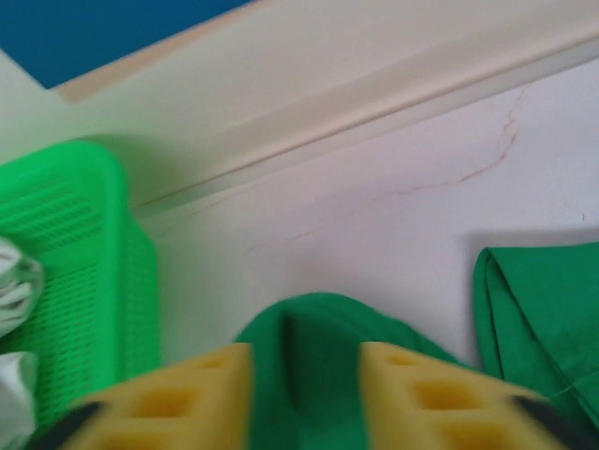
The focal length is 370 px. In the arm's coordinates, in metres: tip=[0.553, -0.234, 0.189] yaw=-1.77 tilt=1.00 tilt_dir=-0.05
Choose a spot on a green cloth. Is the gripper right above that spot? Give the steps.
Green cloth: at (535, 294)
Spot straight below the gripper: (367, 406)
Offset right in the picture ≈ 0.111 m
Offset up in the picture ≈ 0.059 m
Picture right, in the arm's axes = (cos(yaw), sin(yaw)) = (cos(-1.77), sin(-1.77)) = (-0.198, -0.980)
Picture up, in the arm's axes = (-sin(yaw), cos(yaw)) = (0.980, -0.198)
Move = offset right * picture right + offset up * picture up = 0.111 * (-0.198, -0.980) + 0.059 * (0.980, -0.198) = (0.036, -0.120) m
Target = tip + move = (0.553, -0.234) + (0.036, -0.120) = (0.589, -0.354) m
Length of the move = sqrt(0.036^2 + (-0.120)^2) = 0.125 m
Lined up (within 0.02 m)? 0.125 >= 0.02, so no
